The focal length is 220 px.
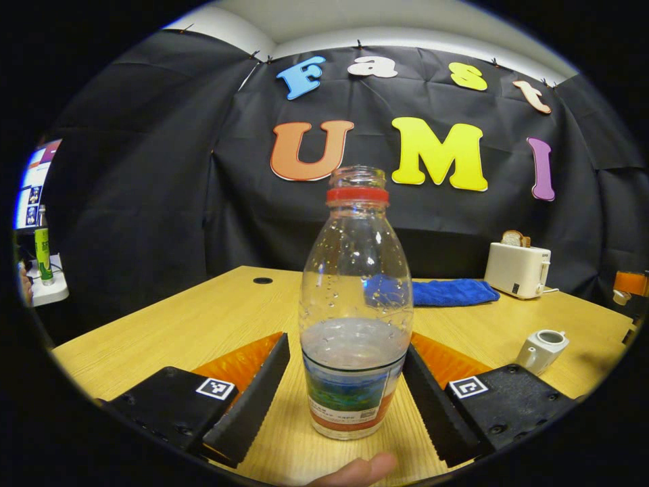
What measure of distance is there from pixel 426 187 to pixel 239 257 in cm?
67.4

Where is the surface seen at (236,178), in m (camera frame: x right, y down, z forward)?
(-0.316, -0.262, 0.695)

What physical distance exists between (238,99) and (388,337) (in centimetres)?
107.5

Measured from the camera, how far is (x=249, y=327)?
0.293 meters

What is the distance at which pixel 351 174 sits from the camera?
0.316ft

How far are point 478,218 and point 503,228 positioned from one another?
0.114 m

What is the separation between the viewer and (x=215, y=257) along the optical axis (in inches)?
28.93

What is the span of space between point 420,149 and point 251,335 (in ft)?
2.314

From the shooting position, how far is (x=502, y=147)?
0.511 metres

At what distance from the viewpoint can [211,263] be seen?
0.735 metres

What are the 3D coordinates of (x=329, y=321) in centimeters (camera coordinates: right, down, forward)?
(0.2, 4.0, 9.1)

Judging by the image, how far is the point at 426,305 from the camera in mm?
384

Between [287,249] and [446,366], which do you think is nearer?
[446,366]

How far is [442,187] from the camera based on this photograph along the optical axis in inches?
22.46

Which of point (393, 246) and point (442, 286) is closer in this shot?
point (393, 246)

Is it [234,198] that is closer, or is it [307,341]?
[307,341]

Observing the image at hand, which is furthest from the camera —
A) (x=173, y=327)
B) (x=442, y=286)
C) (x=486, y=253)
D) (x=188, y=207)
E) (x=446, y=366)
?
(x=188, y=207)

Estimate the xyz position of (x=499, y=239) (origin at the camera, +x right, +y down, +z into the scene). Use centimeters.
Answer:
(57.3, -2.0, 54.3)

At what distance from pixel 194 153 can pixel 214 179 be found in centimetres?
14.9

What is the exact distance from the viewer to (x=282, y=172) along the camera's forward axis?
2.211 feet

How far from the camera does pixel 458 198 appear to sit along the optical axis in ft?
1.837

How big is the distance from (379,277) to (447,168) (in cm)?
66.0

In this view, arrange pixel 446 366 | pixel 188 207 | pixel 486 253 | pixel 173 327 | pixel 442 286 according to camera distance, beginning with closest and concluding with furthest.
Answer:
1. pixel 446 366
2. pixel 173 327
3. pixel 442 286
4. pixel 486 253
5. pixel 188 207
